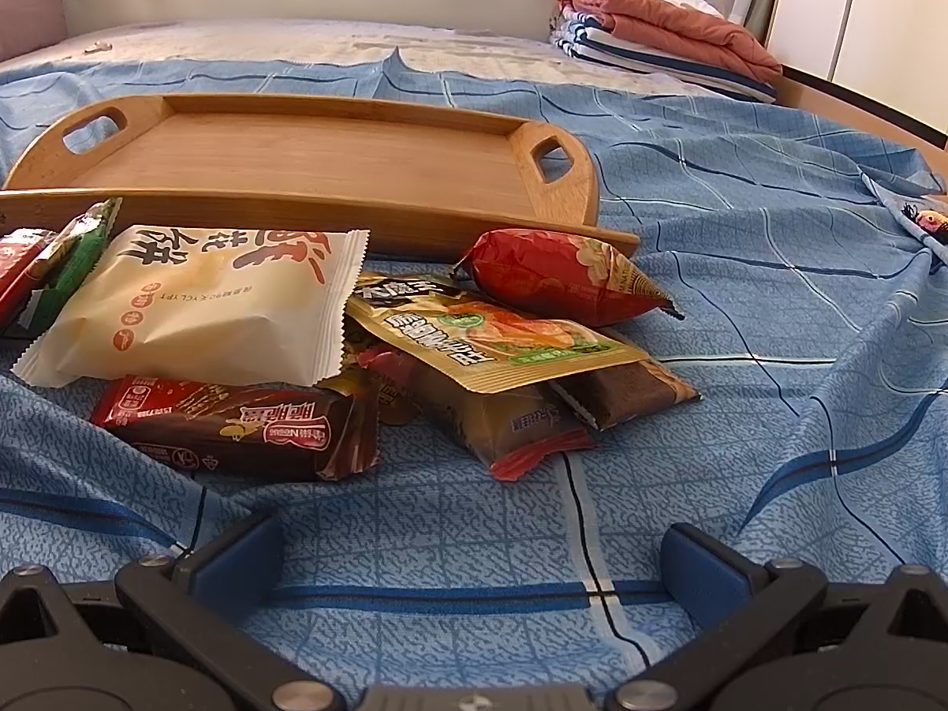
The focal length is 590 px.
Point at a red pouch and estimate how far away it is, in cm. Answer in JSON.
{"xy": [563, 273], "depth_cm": 21.9}
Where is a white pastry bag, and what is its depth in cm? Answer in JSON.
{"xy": [199, 309], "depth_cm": 16.7}
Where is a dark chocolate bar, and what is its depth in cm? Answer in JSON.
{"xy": [232, 424], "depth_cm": 15.2}
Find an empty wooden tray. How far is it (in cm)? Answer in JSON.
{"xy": [296, 151], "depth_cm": 36.6}
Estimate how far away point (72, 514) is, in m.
0.128
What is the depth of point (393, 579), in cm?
13.6
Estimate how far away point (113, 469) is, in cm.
13.8
